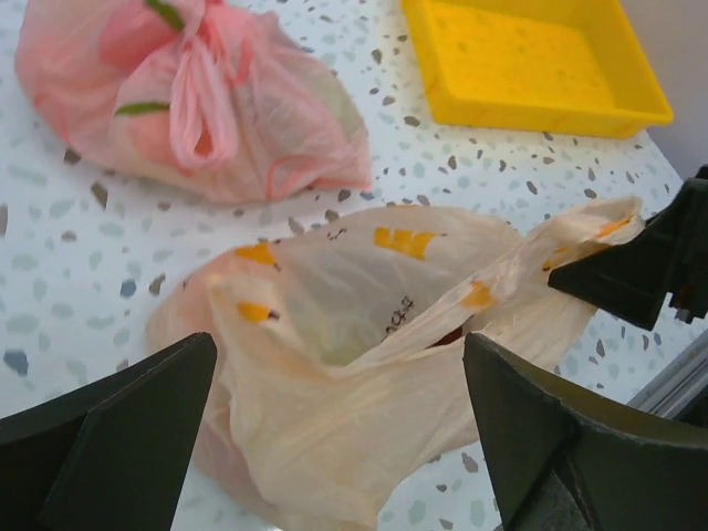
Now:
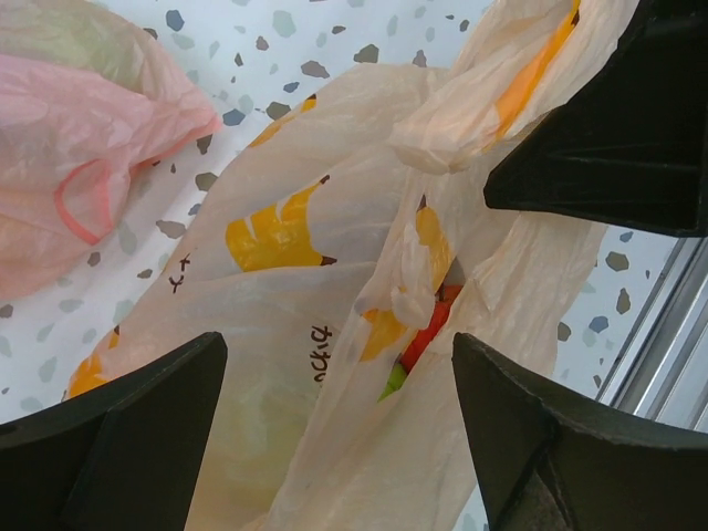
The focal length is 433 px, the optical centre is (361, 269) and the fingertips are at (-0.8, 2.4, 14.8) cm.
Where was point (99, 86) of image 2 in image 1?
[339, 129]
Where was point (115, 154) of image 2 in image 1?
[324, 161]
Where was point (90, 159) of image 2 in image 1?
[311, 155]
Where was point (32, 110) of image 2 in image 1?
[314, 116]
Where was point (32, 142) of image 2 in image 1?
[300, 129]
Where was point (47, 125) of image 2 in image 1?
[313, 127]
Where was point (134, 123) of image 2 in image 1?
[345, 154]
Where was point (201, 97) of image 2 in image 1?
[369, 170]
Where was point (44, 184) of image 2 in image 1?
[281, 151]
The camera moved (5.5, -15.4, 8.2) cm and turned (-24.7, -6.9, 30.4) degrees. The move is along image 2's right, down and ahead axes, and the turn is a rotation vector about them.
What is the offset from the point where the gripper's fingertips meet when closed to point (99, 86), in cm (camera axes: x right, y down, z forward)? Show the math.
In image 1: (339, 129)
Lens distortion: small
Without the rotation = (339, 129) rotated by (24.7, 6.9, -30.4) degrees = (248, -87)
Disparity in y = -87 - 86 = -173 px
Pixels from centre = -87 - 269 = -356 px
Depth = (focal length × move down - pixels from centre × move ahead) / disparity = (433 × (-15.4) - (-356) × 8.2) / (-173) = (-6668.2 - (-2919.2)) / (-173) = -3749 / (-173) = 21.7 cm
Right of the camera ≈ -13.3 cm
Down from the camera ≈ -9.3 cm
From the fingertips = (right, down, depth) - fingertips = (-13.3, -9.3, 21.7) - (-0.8, 2.4, 14.8) = (-12.5, -11.7, 6.9) cm
Between the fingers? no
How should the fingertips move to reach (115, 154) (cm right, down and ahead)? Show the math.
In image 1: (324, 161)
Lens distortion: small
Without the rotation = (324, 161) rotated by (24.7, 6.9, -30.4) degrees = (257, -34)
Disparity in y = -34 - 154 = -188 px
Pixels from centre = -34 - 269 = -303 px
Depth = (focal length × move down - pixels from centre × move ahead) / disparity = (433 × (-15.4) - (-303) × 8.2) / (-188) = (-6668.2 - (-2484.6)) / (-188) = -4183.6 / (-188) = 22.3 cm
Right of the camera ≈ -12.8 cm
Down from the camera ≈ -6.0 cm
From the fingertips = (right, down, depth) - fingertips = (-12.8, -6.0, 22.3) - (-0.8, 2.4, 14.8) = (-12.0, -8.4, 7.5) cm
Between the fingers? no
